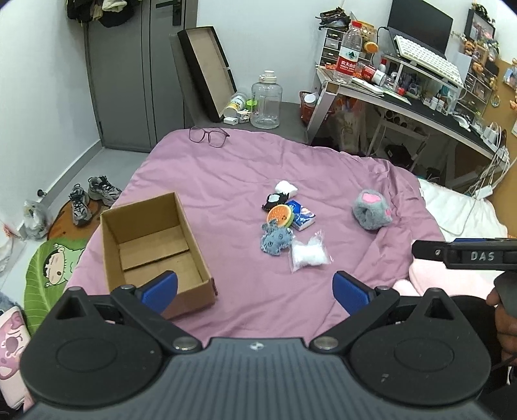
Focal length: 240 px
**Question:** Which is it in the photo: is the orange-and-green round plush at pixel column 282, row 218 to the left or to the right of the open cardboard box at pixel column 155, row 246?
**Answer:** right

**Question:** Which way along the image's horizontal axis does the grey paw plush at pixel column 372, row 210 need to go to meet the blue-grey plush at pixel column 275, row 241? Reply with left or right.
**Answer:** left

**Question:** Given the blue tissue pack at pixel column 302, row 215, is the open cardboard box at pixel column 155, row 246 left or right of it in the image?
**Answer:** left

**Question:** Estimate the width of the orange-and-green round plush at pixel column 282, row 218: is it above 9 cm? Yes or no?
**Answer:** no

